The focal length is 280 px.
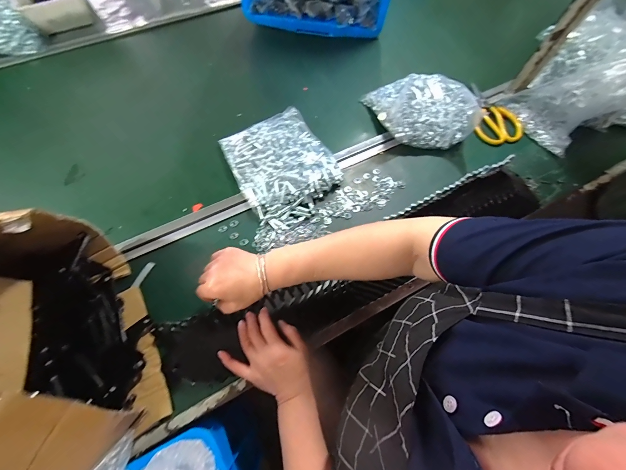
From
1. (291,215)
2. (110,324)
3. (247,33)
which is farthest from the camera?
(247,33)

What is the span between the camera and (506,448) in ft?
0.60

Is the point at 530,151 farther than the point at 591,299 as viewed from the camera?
Yes

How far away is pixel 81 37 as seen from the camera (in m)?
0.79

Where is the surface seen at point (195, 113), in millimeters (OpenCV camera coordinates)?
(-325, -336, 780)

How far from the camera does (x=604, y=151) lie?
0.70 m

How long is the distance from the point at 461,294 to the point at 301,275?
0.627 ft

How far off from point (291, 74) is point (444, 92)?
0.38 meters

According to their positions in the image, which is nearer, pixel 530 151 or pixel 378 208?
pixel 378 208

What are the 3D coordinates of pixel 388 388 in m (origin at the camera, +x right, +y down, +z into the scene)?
(0.073, 0.149, 0.273)

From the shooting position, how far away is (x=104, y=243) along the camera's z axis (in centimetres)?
48.8

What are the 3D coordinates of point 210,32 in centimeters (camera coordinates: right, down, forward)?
(-31.2, -61.8, 85.9)

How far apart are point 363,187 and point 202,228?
33.1 cm

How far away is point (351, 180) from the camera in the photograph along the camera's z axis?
584 millimetres

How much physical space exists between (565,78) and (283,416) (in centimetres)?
85.8

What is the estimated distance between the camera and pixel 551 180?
0.61 metres

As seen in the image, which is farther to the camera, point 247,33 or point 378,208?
point 247,33

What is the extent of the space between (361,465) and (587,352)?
0.670 feet

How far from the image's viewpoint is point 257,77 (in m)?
0.77

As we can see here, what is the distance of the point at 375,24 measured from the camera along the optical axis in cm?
75.7

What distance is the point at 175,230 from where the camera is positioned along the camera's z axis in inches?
20.90

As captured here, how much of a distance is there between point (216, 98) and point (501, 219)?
0.76 meters

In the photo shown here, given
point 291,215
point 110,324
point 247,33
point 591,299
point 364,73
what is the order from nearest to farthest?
point 591,299, point 110,324, point 291,215, point 364,73, point 247,33
